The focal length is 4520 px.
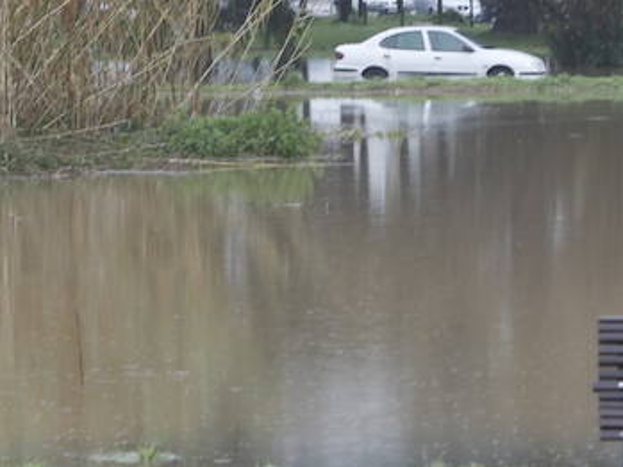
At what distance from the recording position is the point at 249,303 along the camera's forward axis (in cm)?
2907

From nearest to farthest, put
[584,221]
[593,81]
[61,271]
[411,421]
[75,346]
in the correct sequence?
[411,421]
[75,346]
[61,271]
[584,221]
[593,81]

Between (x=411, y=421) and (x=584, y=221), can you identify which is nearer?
(x=411, y=421)

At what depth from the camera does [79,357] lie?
82.7ft

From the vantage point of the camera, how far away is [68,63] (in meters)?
44.6

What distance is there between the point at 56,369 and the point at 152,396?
163cm

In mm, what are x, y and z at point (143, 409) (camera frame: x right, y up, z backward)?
(-824, -864, -22286)

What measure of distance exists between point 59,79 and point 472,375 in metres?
21.4

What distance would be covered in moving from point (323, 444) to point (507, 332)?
616 cm

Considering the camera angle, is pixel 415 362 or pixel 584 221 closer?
pixel 415 362

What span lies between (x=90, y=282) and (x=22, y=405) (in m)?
8.33

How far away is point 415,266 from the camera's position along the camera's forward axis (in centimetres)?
3253

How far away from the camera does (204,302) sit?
29.2 meters

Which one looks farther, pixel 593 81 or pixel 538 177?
pixel 593 81

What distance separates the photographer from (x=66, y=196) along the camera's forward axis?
40942 millimetres

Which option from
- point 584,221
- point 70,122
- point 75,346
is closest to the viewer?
point 75,346

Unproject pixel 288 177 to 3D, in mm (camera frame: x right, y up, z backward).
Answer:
(-235, 571, -45923)

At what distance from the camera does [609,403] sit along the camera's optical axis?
59.7 ft

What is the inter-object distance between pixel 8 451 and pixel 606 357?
329 cm

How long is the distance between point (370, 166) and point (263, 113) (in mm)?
1450

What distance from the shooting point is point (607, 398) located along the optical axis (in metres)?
18.3

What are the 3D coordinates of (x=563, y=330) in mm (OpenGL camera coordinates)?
(1489, -576, -26736)

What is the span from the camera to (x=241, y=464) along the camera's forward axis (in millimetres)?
19904
